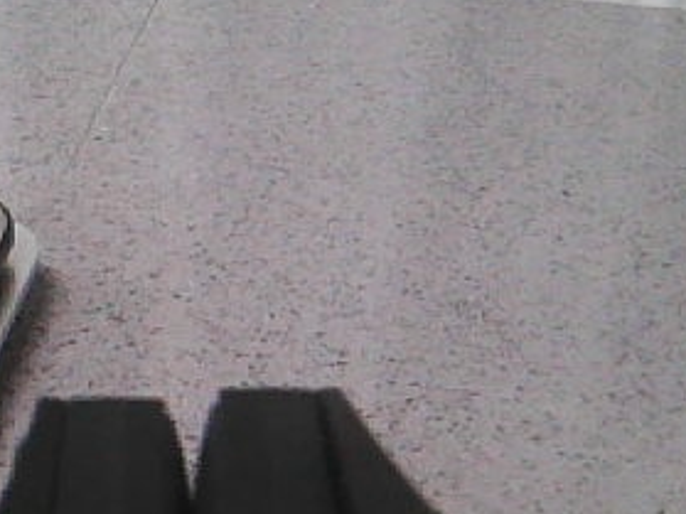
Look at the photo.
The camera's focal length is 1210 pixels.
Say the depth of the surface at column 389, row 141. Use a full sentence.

Looking through the camera, the surface at column 389, row 141 is about 53.2 cm away.

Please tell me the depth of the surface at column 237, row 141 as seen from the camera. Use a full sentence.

The surface at column 237, row 141 appears at a camera distance of 51.9 cm.

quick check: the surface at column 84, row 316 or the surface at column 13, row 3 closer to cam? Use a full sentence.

Of the surface at column 84, row 316 and the surface at column 13, row 3, nearest the camera position is the surface at column 84, row 316.

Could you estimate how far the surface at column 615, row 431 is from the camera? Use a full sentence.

The depth at the surface at column 615, row 431 is 39.5 cm.

